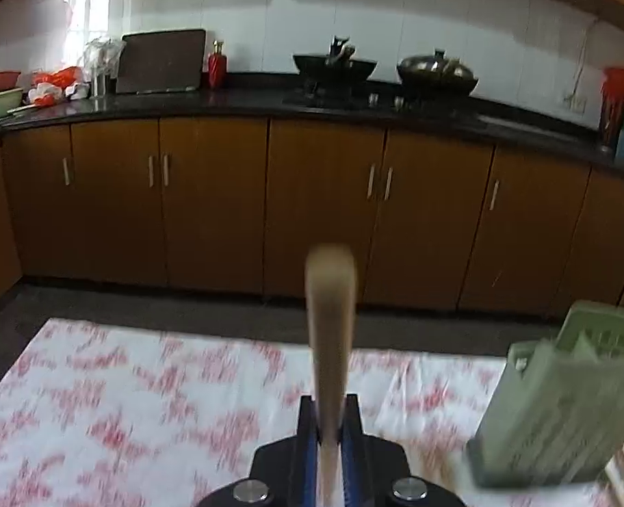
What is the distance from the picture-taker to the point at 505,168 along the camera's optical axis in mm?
1346

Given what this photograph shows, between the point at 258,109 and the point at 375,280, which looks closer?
the point at 258,109

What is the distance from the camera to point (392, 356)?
42.4cm

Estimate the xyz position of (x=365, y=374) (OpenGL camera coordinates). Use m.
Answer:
(0.052, -0.118, -0.397)

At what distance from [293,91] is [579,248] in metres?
1.331

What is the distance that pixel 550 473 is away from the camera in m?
0.263

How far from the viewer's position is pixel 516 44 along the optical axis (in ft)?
5.381

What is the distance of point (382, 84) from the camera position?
5.525 feet

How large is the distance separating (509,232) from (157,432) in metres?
1.442

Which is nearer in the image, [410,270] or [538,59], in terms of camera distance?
[410,270]

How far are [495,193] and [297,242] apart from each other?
727mm

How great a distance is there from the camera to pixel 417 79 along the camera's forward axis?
57.25 inches

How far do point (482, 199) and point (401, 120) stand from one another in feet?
1.312

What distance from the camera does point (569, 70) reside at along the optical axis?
165.2 centimetres

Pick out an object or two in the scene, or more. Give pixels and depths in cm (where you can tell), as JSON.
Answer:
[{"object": "wooden chopstick", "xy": [329, 332]}, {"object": "pale green perforated utensil holder", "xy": [570, 401], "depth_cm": 22.6}]

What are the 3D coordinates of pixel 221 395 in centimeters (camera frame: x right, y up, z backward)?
(-8.3, -12.5, -35.7)

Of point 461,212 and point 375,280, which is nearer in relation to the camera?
point 461,212

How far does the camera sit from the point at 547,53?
5.368 feet
